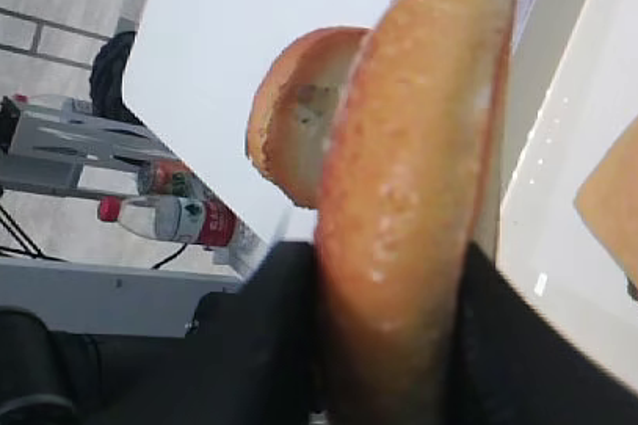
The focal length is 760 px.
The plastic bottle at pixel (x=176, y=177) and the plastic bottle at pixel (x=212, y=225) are one hundred thirty-three millimetres apart.
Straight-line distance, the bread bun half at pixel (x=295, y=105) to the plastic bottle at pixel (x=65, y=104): one thousand one hundred fifty-five millimetres.
